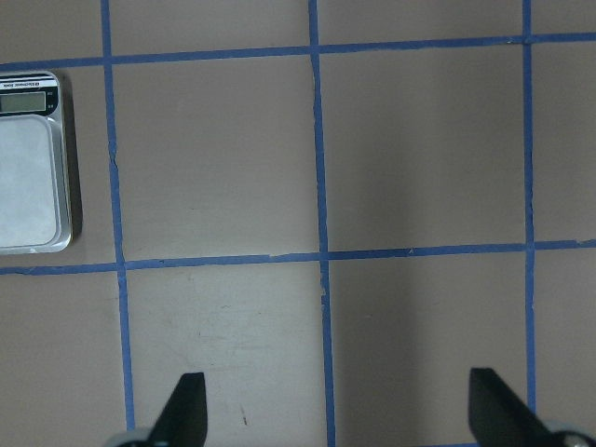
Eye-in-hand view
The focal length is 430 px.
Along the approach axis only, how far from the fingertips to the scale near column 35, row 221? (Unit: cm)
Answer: 32
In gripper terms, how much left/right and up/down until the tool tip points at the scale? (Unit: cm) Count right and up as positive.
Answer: -31, 3
